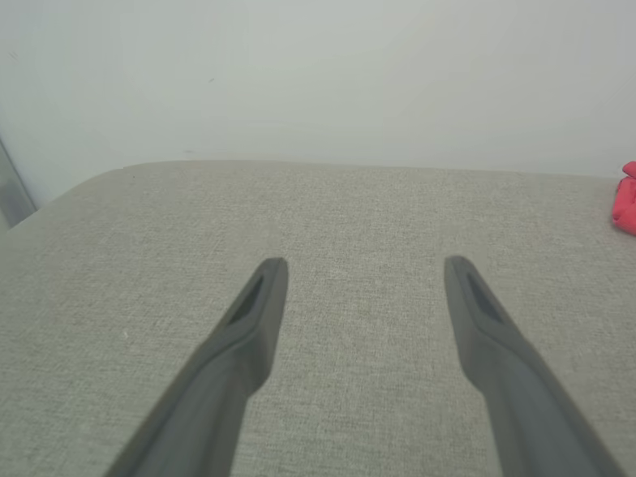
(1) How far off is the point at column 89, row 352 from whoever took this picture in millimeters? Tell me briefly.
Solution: Looks like 236 mm.
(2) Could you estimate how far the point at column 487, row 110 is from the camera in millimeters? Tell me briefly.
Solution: Roughly 511 mm.
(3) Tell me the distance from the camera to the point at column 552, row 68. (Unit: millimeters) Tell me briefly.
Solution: 462 mm.
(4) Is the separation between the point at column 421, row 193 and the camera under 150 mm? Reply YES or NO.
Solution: NO.
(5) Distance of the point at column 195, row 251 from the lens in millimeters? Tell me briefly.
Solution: Roughly 302 mm.
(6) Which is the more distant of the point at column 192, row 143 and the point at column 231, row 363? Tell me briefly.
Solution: the point at column 192, row 143
